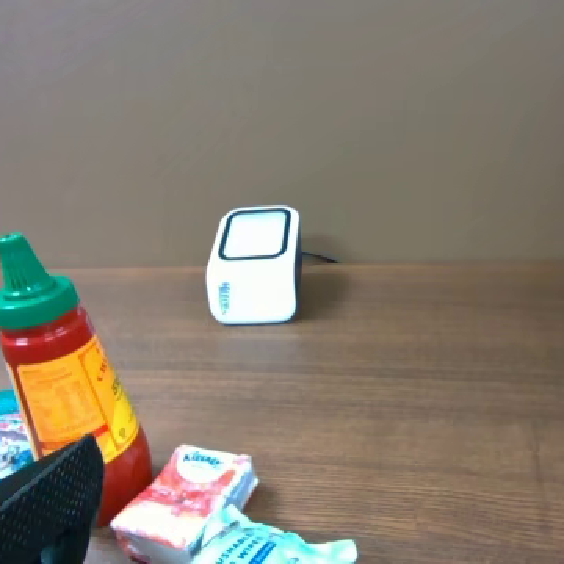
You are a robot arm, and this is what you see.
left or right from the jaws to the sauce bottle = Left.
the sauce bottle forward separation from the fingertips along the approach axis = 15 cm.
